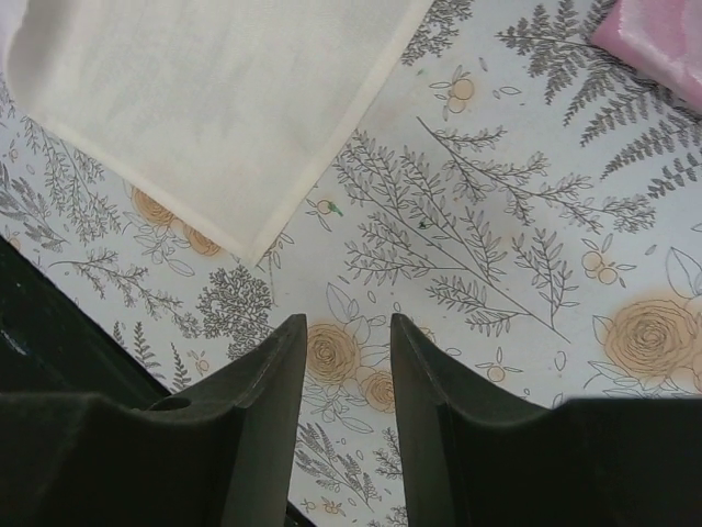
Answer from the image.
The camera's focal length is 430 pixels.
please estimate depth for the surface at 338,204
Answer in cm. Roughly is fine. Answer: 24 centimetres.
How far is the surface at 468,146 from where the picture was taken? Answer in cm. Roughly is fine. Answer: 21 centimetres.
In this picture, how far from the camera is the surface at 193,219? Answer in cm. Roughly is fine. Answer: 27 centimetres.
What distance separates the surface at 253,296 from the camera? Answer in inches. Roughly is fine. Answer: 11 inches.
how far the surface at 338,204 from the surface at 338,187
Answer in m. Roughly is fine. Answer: 0.01 metres.
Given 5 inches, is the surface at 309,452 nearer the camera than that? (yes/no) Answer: No.
